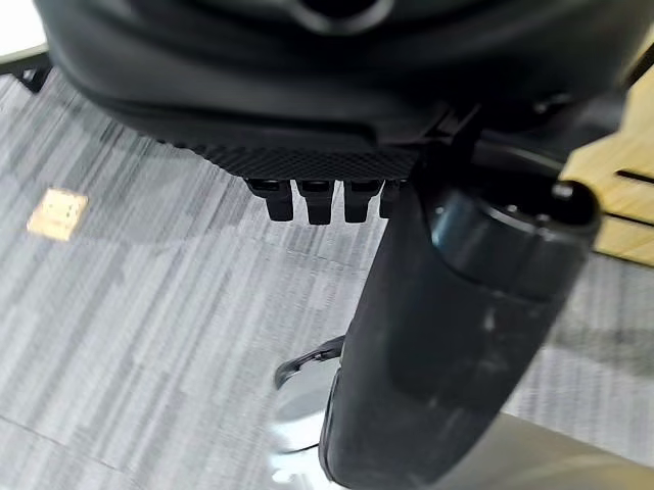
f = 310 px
i need the depth for point (11, 375)
Give it in cm. Digits only.
Answer:
63.1
Which has more distance from the camera: point (365, 464) or point (573, 358)?
Answer:
point (573, 358)
Need to know how much deeper point (638, 258) is than point (357, 471). Give it in cm. Digits only.
Answer:
47.8
How far is point (145, 291) from me, looking through this camera (cm)? Digits only.
Answer:
67.3
depth from camera for point (221, 402)
Give it in cm. Digits only.
Answer:
59.1
what is distance between point (145, 291) and point (365, 464)
Give it in cm. Digits only.
Answer:
72.5
